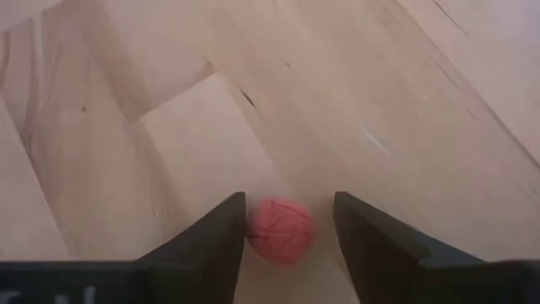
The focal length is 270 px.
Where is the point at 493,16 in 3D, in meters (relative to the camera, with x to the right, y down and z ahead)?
(0.103, -0.062, 0.124)

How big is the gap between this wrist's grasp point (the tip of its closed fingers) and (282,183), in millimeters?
8

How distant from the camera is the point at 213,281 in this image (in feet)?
0.20

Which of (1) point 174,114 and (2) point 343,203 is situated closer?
(2) point 343,203

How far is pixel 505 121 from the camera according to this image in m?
0.11

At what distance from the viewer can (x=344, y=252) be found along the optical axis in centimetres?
9.5

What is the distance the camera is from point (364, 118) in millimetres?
117

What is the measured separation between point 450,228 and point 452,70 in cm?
6.8

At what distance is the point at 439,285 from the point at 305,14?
12.1 centimetres

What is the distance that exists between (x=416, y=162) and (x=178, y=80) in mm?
110

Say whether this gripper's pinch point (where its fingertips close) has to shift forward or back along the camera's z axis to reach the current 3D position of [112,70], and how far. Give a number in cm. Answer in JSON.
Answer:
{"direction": "forward", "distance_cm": 2.0}

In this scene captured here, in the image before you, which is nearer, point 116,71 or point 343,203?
point 343,203

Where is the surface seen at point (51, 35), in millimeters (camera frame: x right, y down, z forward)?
(-108, -58, 135)

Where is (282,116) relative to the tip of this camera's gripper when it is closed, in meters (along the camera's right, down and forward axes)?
(-0.004, -0.034, 0.010)

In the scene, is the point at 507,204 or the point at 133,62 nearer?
the point at 507,204

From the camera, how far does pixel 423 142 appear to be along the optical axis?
114mm

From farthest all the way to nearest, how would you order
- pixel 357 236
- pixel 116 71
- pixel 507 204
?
1. pixel 116 71
2. pixel 507 204
3. pixel 357 236

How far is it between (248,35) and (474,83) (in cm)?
10.3

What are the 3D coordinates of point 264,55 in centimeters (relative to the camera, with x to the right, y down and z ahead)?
(-0.1, -4.5, 12.6)

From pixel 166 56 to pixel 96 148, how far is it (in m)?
0.05

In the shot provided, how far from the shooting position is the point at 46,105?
127mm

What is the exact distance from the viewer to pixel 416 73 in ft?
0.39

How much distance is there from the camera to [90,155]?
121 millimetres

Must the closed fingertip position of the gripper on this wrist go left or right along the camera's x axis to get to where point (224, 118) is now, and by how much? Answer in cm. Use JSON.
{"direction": "left", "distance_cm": 3.0}

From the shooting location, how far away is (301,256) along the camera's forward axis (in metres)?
0.11

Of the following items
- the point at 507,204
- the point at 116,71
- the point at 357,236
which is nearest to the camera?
the point at 357,236

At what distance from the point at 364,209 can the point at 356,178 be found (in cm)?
2.7
